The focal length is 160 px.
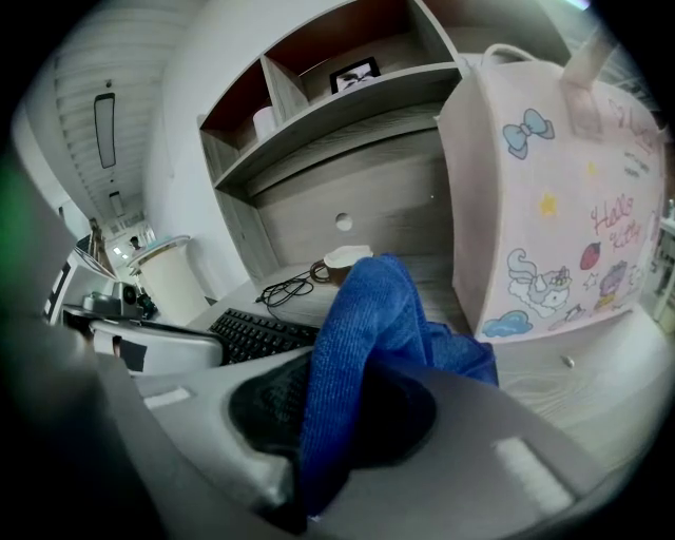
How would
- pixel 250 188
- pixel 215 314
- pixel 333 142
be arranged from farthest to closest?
pixel 250 188 → pixel 215 314 → pixel 333 142

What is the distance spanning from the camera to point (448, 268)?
285 mm

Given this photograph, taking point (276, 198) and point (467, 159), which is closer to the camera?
point (467, 159)

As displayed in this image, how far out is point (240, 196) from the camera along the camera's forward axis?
1.511 ft

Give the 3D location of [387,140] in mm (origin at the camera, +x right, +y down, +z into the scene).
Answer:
(107, -284, 284)

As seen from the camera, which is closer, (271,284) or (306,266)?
(271,284)

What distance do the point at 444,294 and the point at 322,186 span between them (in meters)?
0.384

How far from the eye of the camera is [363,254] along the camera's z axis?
11.51 inches

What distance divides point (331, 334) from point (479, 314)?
0.160m

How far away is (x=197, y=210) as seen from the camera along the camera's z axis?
0.819 metres

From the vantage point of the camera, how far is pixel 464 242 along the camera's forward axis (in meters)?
0.160

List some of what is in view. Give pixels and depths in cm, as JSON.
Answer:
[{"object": "cloth", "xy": [363, 339], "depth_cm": 7.5}]

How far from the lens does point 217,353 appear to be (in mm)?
96

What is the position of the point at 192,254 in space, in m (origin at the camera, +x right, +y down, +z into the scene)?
(-1.391, -0.147, 1.193)

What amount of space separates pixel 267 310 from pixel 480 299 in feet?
1.183

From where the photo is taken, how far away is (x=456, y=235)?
0.185 m

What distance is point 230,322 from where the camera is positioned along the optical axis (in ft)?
0.875

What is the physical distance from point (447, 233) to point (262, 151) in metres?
0.466
